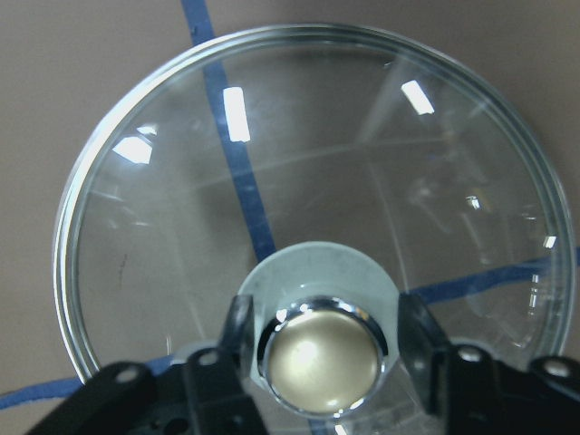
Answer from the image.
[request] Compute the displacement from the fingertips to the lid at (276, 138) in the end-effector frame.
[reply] left by 0.022m / up by 0.066m / forward by 0.048m
